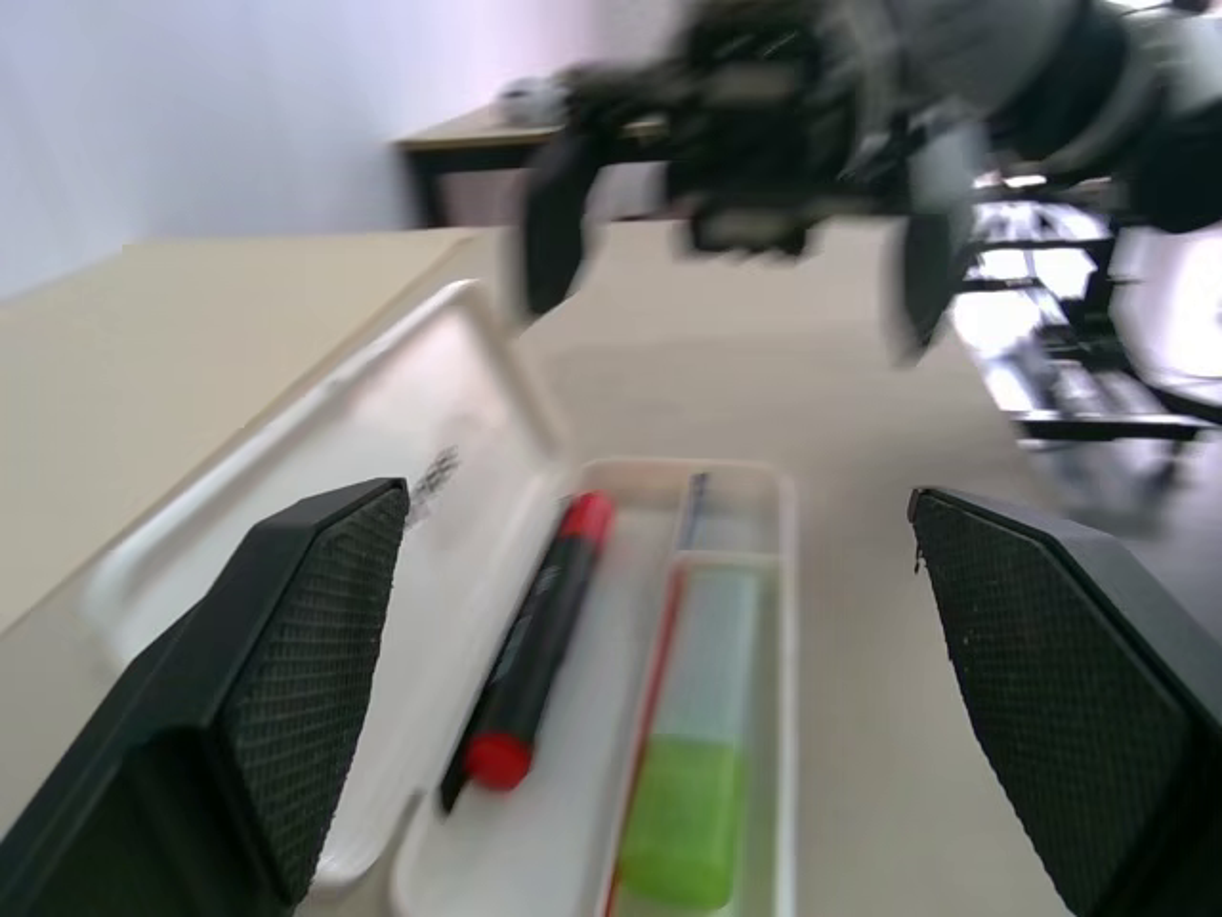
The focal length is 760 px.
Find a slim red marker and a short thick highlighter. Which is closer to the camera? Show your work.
Slim red marker: at (531, 644), depth ≈ 25.8 cm
Short thick highlighter: at (701, 757), depth ≈ 21.8 cm
Comparison: 21.8 < 25.8
Closer to the camera: short thick highlighter
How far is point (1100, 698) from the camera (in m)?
0.07
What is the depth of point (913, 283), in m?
0.20
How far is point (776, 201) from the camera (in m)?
0.22
